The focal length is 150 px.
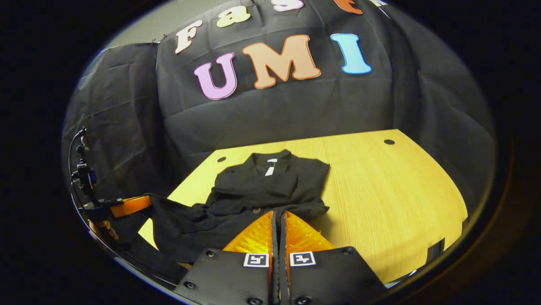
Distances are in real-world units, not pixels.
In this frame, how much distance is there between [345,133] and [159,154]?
1.291 m

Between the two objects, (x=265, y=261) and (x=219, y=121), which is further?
(x=219, y=121)

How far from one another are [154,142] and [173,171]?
0.336 metres

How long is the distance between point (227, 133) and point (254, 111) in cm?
23.7

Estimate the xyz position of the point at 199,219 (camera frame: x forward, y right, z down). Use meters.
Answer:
(0.347, -0.206, 0.212)

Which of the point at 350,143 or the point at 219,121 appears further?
the point at 219,121

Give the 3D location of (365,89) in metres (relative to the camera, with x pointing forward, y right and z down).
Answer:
(0.609, 0.500, -0.395)

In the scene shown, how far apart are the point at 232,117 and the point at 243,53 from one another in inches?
17.64

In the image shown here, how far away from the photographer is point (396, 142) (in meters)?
0.533

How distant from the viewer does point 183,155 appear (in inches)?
41.02

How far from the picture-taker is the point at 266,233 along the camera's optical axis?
0.310 feet

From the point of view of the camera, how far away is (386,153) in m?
0.480

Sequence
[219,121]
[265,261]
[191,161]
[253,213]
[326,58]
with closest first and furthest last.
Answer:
[265,261], [253,213], [326,58], [219,121], [191,161]

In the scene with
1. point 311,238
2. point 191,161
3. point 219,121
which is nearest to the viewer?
point 311,238

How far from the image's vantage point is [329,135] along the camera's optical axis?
79.0 cm

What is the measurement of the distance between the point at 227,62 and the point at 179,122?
0.562 m

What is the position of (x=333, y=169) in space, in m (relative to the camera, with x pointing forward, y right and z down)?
(0.489, 0.222, 0.066)

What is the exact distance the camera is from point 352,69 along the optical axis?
0.576m

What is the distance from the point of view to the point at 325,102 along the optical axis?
27.77 inches

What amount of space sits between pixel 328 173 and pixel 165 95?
113.8cm

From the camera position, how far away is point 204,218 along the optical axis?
360 millimetres

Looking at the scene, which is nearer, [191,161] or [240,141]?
[240,141]

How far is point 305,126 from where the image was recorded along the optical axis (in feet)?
2.602
